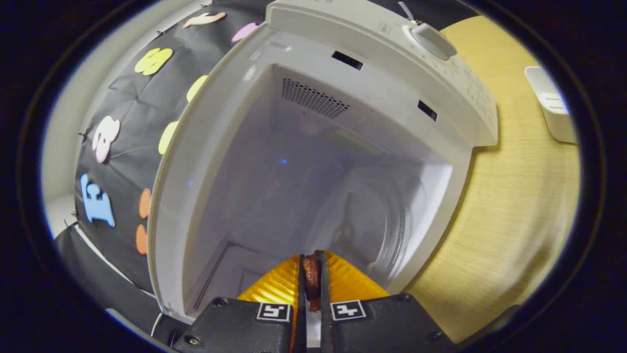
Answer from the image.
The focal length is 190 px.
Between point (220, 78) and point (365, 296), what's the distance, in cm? ~15.7 cm
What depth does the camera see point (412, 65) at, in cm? ~8.8 cm
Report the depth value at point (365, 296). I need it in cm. ~7.3 cm
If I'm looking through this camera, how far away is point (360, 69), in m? ~0.101 m
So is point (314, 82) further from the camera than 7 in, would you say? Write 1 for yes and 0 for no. 0
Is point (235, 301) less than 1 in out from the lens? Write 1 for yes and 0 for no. 0
